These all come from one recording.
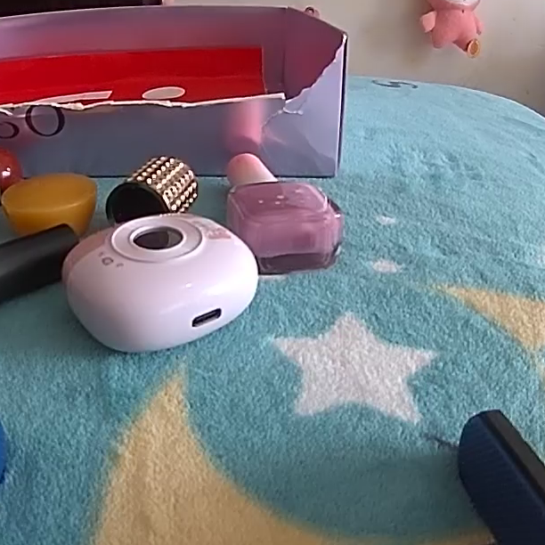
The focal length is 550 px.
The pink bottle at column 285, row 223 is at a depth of 6.7 inches.
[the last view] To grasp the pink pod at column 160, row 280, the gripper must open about 1.9 inches.
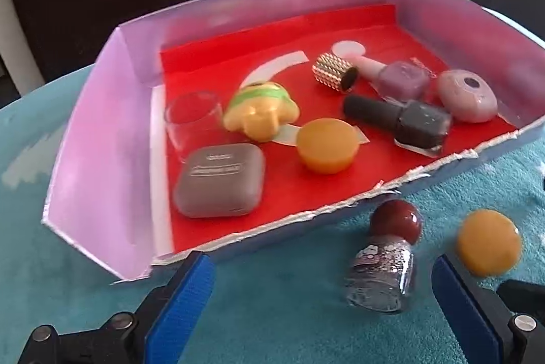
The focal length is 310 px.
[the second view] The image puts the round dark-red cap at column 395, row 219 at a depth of 5.6 inches.
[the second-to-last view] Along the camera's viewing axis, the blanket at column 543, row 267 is 6.9 inches out.
